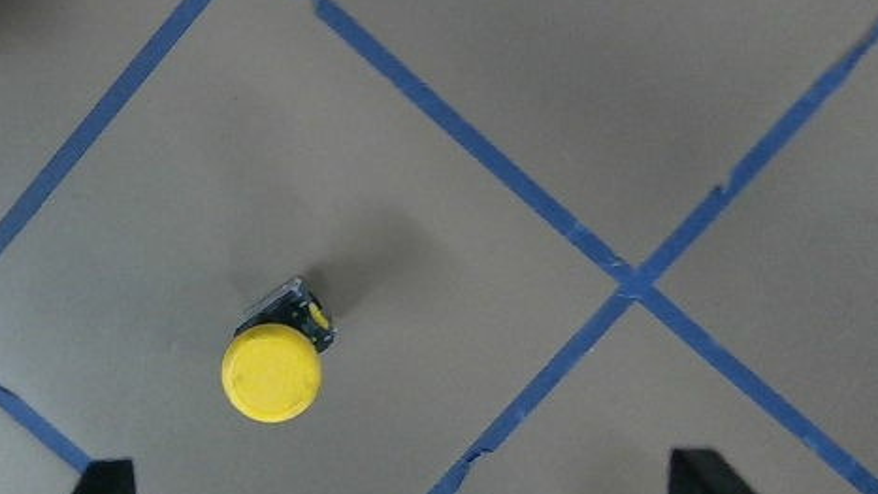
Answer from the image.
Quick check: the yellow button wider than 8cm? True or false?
False
